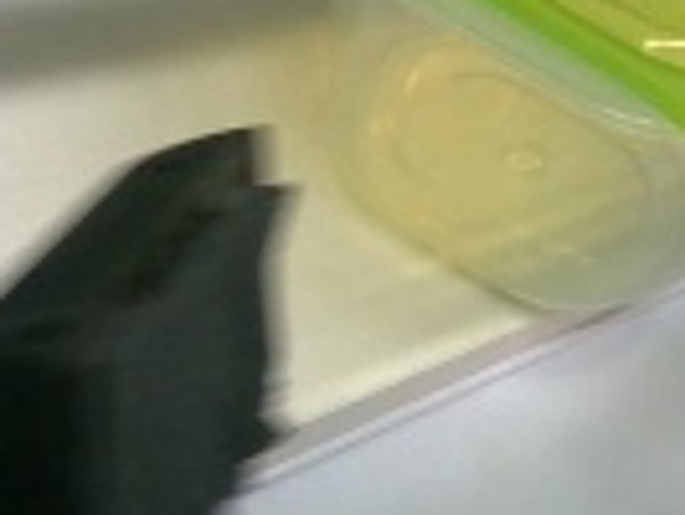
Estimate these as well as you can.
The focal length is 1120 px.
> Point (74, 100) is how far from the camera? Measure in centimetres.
19.7 centimetres
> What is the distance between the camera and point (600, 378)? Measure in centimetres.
19.9 centimetres
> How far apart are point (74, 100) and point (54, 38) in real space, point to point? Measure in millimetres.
15 millimetres
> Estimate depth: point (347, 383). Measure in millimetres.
171 millimetres
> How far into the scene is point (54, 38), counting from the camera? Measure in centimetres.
20.5 centimetres
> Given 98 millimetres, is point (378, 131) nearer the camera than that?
No
